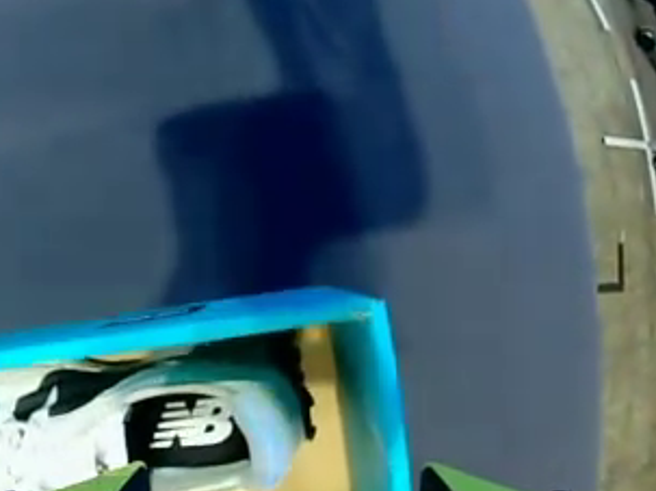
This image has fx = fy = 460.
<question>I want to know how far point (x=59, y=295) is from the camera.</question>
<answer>Roughly 11.7 inches.</answer>
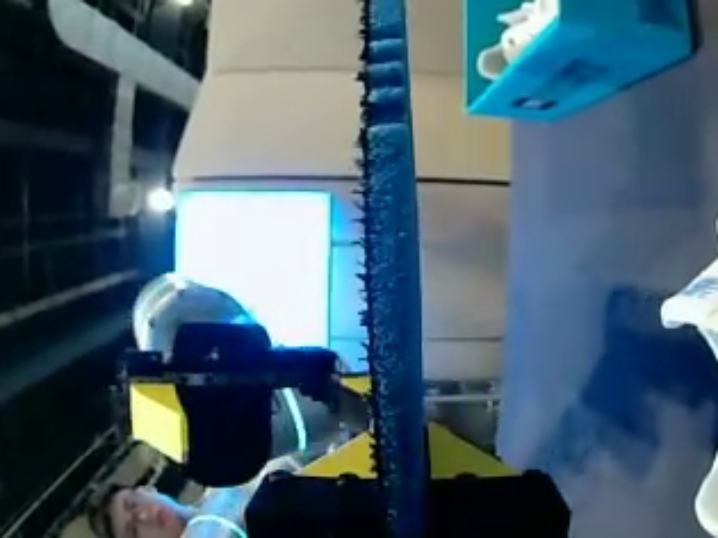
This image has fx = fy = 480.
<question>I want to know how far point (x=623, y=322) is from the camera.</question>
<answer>Roughly 18.9 inches.</answer>
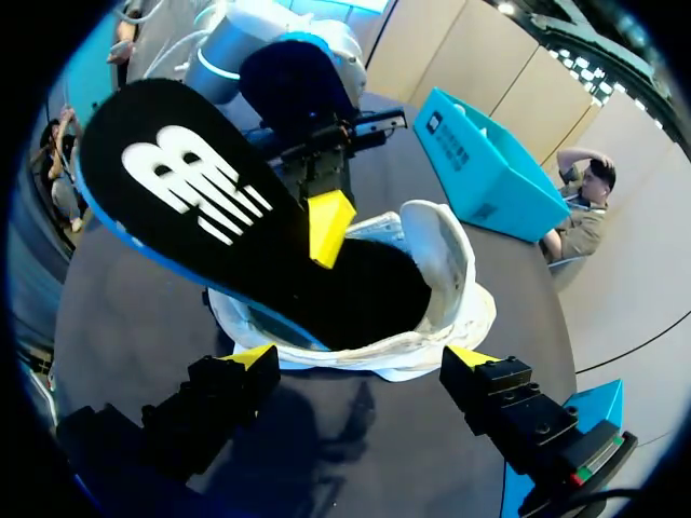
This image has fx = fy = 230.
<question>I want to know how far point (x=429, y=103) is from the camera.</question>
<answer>Roughly 18.2 inches.</answer>
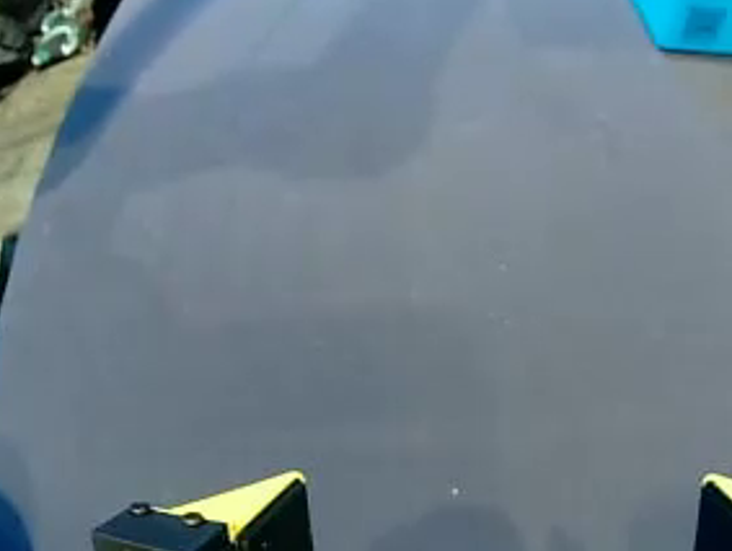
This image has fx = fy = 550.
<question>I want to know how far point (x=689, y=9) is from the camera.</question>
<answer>Roughly 15.7 inches.</answer>
